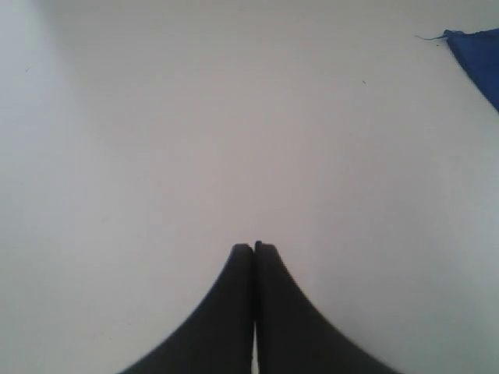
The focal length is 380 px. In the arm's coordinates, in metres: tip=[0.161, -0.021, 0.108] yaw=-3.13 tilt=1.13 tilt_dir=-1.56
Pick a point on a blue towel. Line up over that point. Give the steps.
Blue towel: at (477, 58)
Where the gripper would land: below the image
Offset right in the image ≈ 0.231 m
Offset up in the image ≈ 0.293 m
Image right, in the arm's axes = (cos(yaw), sin(yaw)) = (cos(-3.13), sin(-3.13)) = (-1.000, -0.012)
Image up, in the arm's axes = (-sin(yaw), cos(yaw)) = (0.012, -1.000)
Move = offset right × image right + offset up × image up = 0.231 × (-1.000, -0.012) + 0.293 × (0.012, -1.000) = (-0.227, -0.296) m
New position = tip + move = (0.161, -0.021) + (-0.227, -0.296) = (-0.066, -0.317) m
Length of the move = √((-0.227)² + (-0.296)²) = 0.373 m
Lined up to begin with (within 0.02 m)? 0.373 ≥ 0.02, so no
